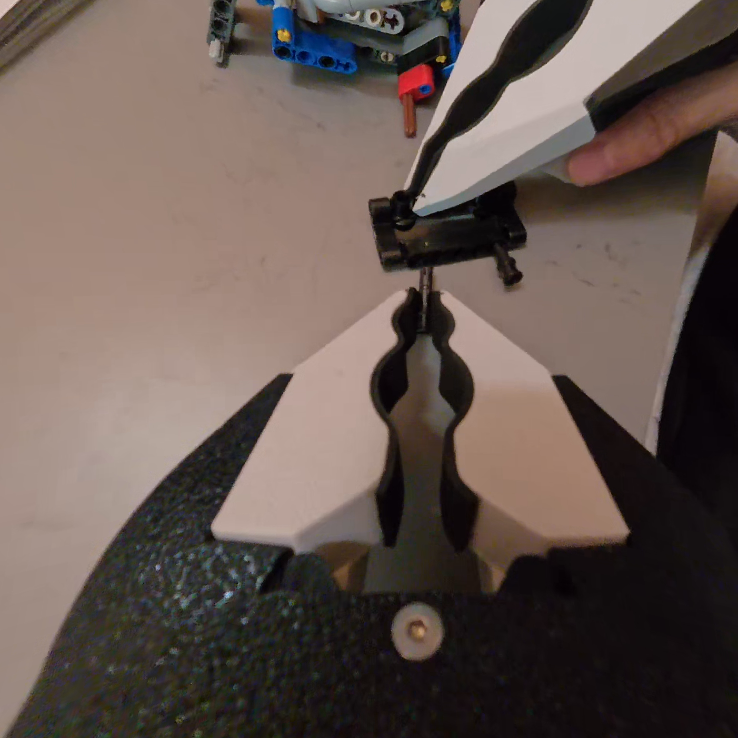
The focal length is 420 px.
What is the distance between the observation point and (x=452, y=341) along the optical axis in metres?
0.10

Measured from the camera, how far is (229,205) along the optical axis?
15.7 cm

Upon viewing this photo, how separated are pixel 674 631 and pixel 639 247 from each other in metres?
0.16

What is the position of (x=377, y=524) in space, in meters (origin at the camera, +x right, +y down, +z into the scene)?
(0.002, 0.026, 0.074)

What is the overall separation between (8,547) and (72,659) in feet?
0.33

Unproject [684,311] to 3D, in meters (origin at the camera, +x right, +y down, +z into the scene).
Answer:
(0.141, -0.026, 0.170)

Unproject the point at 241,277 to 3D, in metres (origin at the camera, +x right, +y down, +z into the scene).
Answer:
(-0.042, -0.033, 0.153)

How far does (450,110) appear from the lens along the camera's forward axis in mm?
131

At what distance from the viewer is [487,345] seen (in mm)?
103

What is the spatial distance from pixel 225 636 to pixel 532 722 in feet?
0.12

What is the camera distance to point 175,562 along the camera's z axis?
0.07 m

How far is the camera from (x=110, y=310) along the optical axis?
149 mm

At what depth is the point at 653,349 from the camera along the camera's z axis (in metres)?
0.15

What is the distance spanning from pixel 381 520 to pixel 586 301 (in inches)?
5.02

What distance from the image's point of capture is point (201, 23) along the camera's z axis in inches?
6.71

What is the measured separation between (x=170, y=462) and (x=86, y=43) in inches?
6.30

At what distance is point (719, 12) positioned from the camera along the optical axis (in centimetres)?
8.2
